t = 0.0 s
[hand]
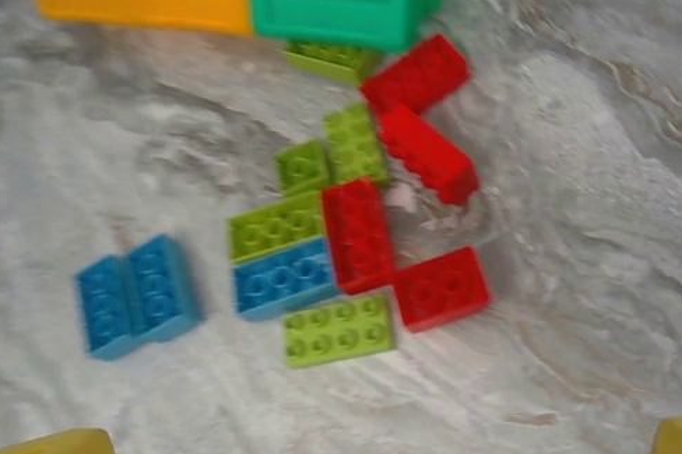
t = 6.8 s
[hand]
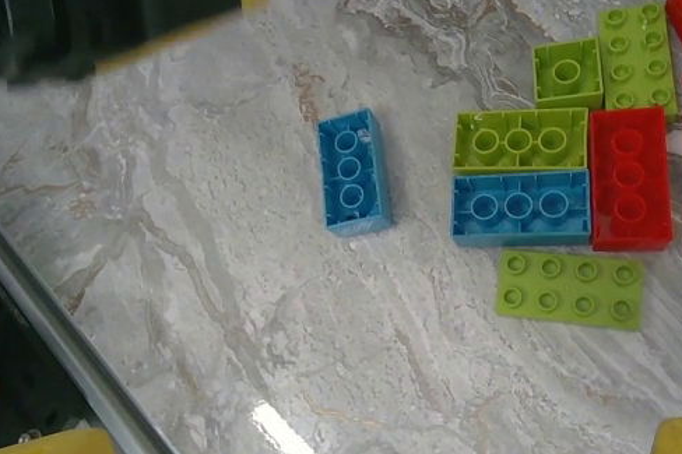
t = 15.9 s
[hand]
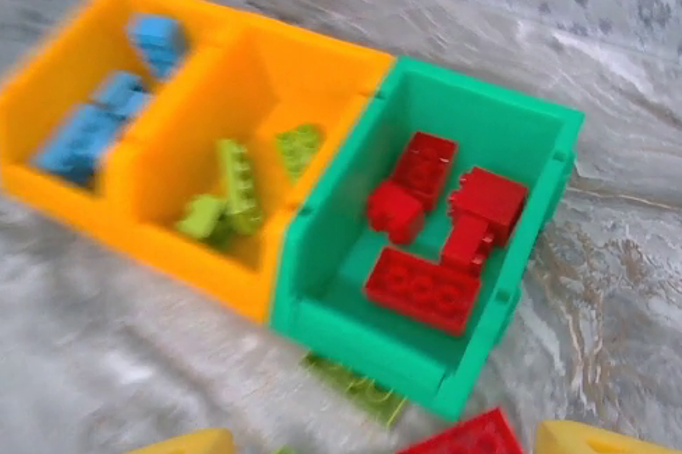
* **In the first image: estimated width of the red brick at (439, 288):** 48 mm
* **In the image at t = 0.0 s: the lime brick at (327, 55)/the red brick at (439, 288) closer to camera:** The red brick
